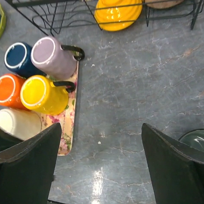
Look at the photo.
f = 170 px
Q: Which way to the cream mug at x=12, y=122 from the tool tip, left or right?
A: Left
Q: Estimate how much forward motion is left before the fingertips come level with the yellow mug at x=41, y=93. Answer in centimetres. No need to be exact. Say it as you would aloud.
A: Eighteen centimetres
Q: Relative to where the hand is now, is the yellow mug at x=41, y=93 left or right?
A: Left
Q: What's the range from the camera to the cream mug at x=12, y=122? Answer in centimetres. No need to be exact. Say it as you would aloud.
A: Thirty-eight centimetres
